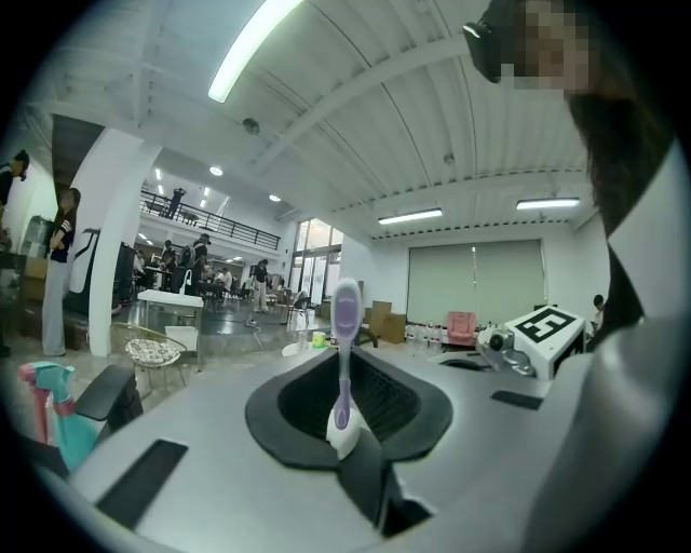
**In terms of distance to the camera, which is greater: the surface at (387, 333) or the surface at (353, 261)? Tell me briefly.**
It would be the surface at (353, 261).

**Which is the more faraway one, the surface at (225, 310) or the surface at (316, 295)? Tell me briefly.**
The more distant is the surface at (316, 295).

**I'd like to know the distance between the surface at (405, 286) and the surface at (408, 333). Tell me briefly.**
Approximately 1.22 m.

**Measure how far the surface at (353, 261) and the surface at (225, 310) are from each other. Tell me briefly.**
Looks like 3.85 m.

**For my depth test, please say which of the surface at (405, 286) and the surface at (310, 140) is the farther object. Tell me briefly.**
The more distant is the surface at (405, 286).

**the surface at (408, 333) further than 2.1 m from cam
(yes/no)**
Yes

**What's the straight distance from the surface at (310, 140) over to the surface at (316, 295)? Tell me briefly.**
About 4.69 m, straight-line.

